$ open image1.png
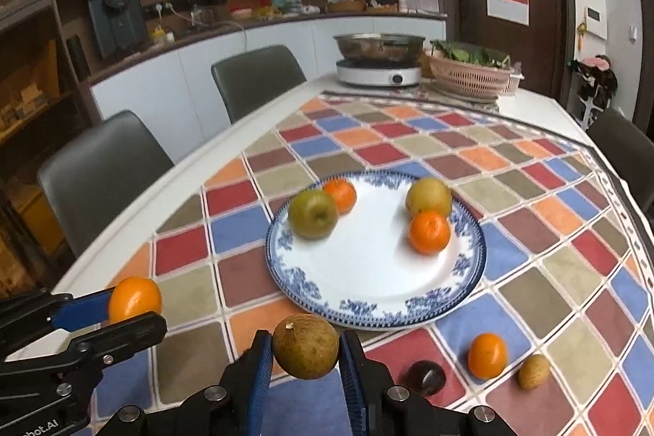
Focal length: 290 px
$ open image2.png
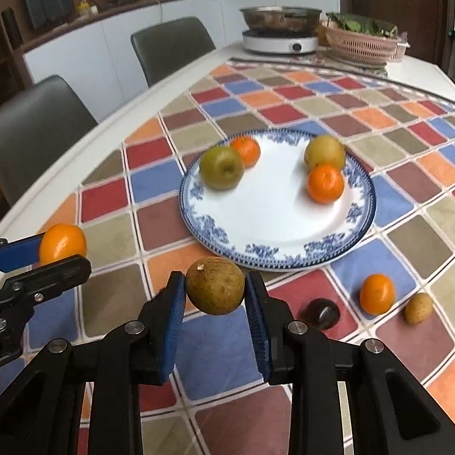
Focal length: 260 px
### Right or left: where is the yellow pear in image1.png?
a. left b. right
b.

